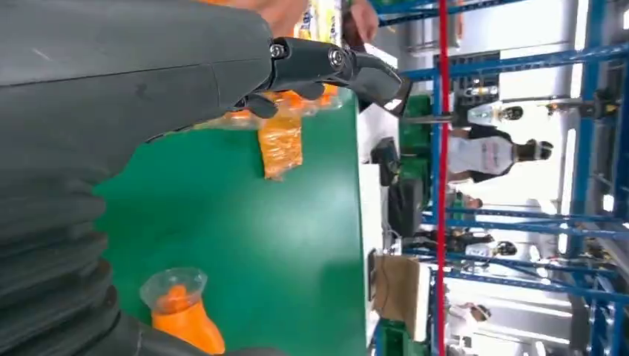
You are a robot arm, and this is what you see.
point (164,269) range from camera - 0.35 meters
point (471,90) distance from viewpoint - 3.23 meters
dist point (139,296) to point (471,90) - 3.54 meters
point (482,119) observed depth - 3.24 meters
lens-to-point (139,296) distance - 0.32 meters
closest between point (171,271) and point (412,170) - point (171,271)
